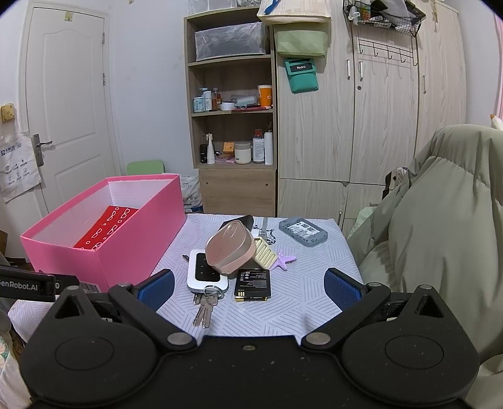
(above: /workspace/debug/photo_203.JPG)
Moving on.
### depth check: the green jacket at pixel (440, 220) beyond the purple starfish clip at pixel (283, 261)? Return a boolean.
False

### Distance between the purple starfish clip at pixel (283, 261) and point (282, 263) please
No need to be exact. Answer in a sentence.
It comes to 4 mm.

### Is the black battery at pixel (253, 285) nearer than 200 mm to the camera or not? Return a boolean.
False

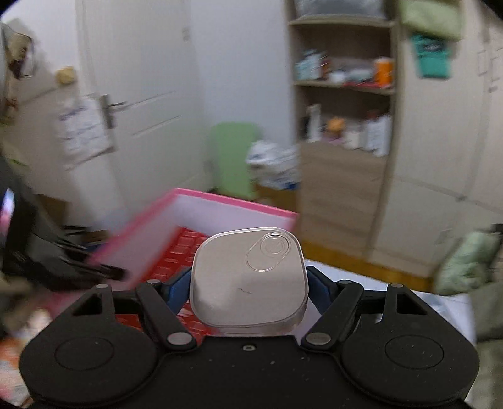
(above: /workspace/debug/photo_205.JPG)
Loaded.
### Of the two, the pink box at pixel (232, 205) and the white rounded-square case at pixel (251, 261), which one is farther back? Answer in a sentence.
My answer is the pink box.

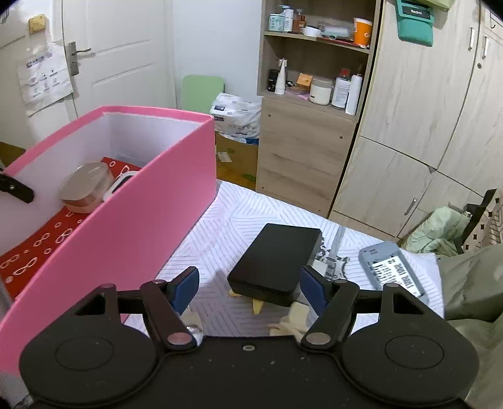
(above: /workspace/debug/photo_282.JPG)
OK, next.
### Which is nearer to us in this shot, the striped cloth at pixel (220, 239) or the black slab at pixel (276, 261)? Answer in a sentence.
The black slab is in front.

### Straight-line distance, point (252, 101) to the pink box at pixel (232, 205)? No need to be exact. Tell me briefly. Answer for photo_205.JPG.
Around 1378 mm.

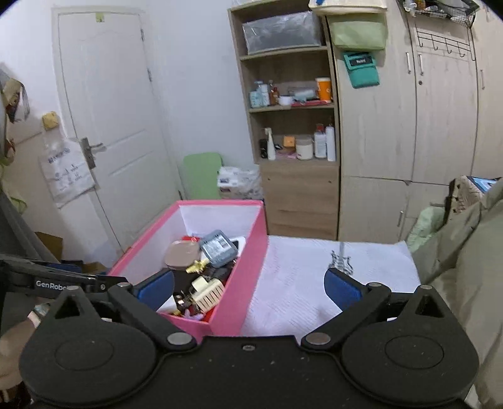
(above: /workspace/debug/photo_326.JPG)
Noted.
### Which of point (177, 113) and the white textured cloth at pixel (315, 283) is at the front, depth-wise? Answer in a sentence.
Pretty sure it's the white textured cloth at pixel (315, 283).

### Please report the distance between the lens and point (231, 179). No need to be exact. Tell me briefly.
Depth: 1592 mm.

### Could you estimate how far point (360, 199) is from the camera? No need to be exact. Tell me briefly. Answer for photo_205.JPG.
1044 mm, roughly.

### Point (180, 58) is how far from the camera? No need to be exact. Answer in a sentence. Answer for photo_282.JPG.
The camera is 1400 mm from point (180, 58).

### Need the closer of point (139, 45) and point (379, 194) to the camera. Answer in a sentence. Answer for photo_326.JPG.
Point (379, 194) is nearer the lens.

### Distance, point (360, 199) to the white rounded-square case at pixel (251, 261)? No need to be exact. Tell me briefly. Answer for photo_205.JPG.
Somewhere around 1078 mm.

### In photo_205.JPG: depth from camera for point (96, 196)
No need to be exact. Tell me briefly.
Close to 1174 mm.

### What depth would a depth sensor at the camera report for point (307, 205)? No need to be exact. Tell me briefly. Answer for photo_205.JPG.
Somewhere near 1264 mm.

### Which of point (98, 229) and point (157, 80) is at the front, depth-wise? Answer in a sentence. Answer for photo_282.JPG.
Point (98, 229) is closest.

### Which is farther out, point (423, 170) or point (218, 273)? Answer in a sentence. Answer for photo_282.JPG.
That's point (423, 170).

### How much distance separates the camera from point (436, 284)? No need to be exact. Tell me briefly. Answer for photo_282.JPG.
Somewhere near 215 mm.

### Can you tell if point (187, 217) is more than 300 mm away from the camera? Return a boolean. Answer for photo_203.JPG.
True

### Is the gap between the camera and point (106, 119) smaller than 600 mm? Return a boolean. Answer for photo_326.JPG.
False

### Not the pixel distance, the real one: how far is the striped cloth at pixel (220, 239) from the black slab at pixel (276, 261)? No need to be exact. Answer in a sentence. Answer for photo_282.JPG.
It comes to 81 mm.

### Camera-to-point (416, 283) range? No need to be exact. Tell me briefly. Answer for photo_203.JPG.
Estimated at 222 mm.

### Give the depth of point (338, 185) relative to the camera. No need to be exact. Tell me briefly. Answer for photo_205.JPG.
Close to 1079 mm.

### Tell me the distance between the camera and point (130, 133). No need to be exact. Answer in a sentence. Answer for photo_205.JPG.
The camera is 1263 mm from point (130, 133).

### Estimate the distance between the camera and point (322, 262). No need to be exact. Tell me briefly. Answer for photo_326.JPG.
Roughly 447 mm from the viewpoint.

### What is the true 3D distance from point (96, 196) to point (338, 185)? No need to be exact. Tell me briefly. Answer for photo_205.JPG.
About 1342 mm.

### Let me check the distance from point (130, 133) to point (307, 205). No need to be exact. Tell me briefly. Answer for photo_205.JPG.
1151 mm or so.

